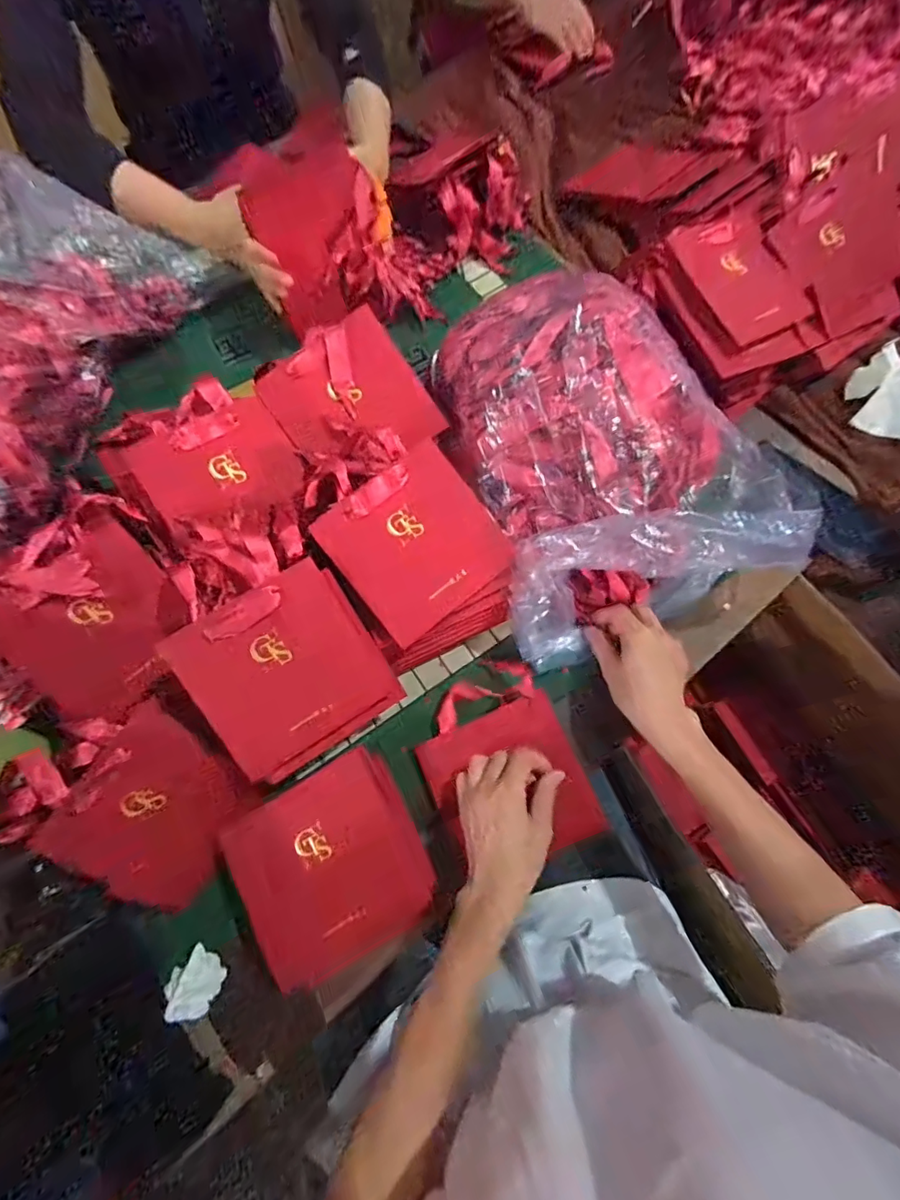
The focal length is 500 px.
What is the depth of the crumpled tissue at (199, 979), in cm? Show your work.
Edge pixels: (213, 952), (170, 1024)
True span ≈ 7.3 cm
Apparent span = √((213 − 170)² + (1024 − 952)²) = 84 px
Depth = focal length × true span ÷ apparent span = 500 × 7.3 ÷ 84 = 43.5 cm
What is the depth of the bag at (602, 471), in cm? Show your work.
Edge pixels: (533, 277), (675, 616)
True span ≈ 37.3 cm
Apparent span = √((675 − 533)² + (616 − 277)²) = 368 px
Depth = focal length × true span ÷ apparent span = 500 × 37.3 ÷ 368 = 50.7 cm
